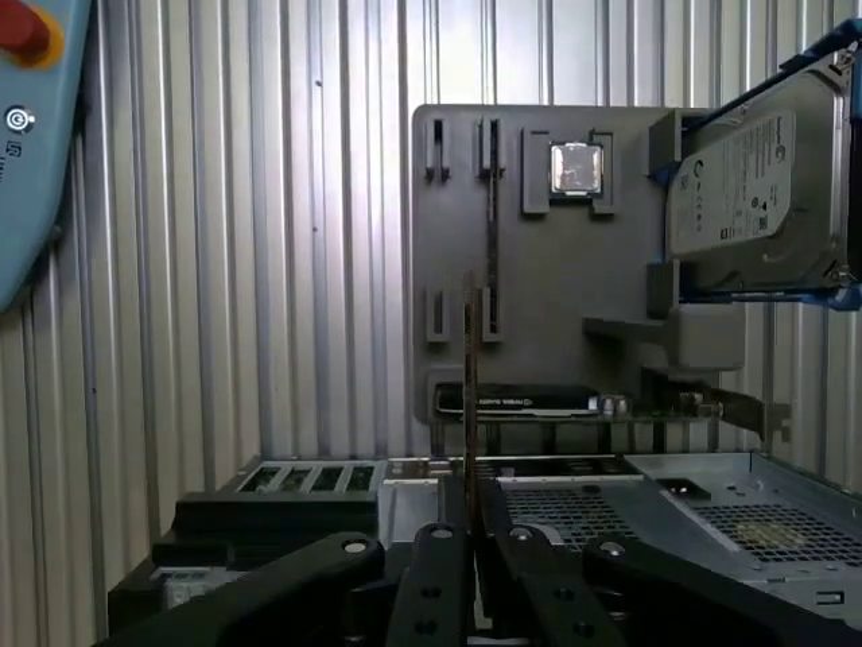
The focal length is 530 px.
What's the actual width across the square silver processor located at (x=575, y=162)? Use inches. Reply in plain English.

Close to 1.3 inches.

